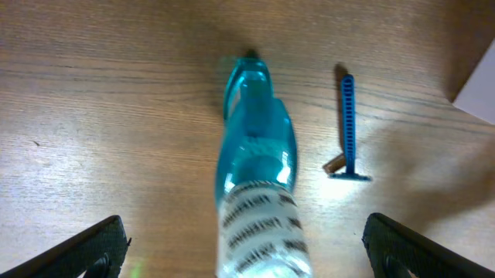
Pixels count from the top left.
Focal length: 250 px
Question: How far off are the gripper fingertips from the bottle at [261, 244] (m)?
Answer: 0.020 m

